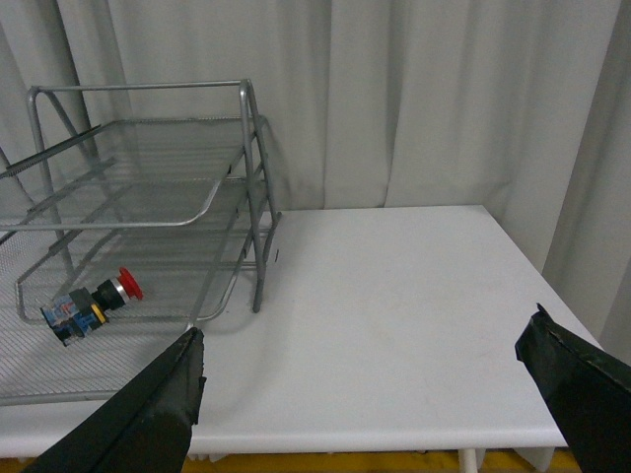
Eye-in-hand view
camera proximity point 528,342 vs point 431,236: point 528,342
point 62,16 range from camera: 0.561 m
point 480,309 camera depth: 0.507 m
